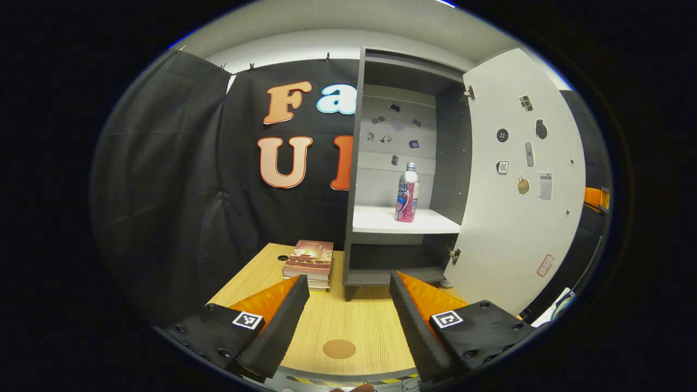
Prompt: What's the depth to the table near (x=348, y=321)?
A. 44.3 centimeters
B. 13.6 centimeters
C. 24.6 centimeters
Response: A. 44.3 centimeters

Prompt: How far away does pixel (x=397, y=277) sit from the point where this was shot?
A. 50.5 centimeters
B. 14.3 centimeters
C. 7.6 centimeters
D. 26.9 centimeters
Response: B. 14.3 centimeters

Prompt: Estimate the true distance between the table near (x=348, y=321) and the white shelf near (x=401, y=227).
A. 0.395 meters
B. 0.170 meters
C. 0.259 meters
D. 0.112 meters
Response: A. 0.395 meters

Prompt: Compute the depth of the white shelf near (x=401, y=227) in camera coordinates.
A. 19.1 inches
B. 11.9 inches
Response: A. 19.1 inches

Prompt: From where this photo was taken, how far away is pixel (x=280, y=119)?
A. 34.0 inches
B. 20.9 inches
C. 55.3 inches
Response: A. 34.0 inches

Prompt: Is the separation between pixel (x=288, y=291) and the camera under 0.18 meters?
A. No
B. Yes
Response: B. Yes

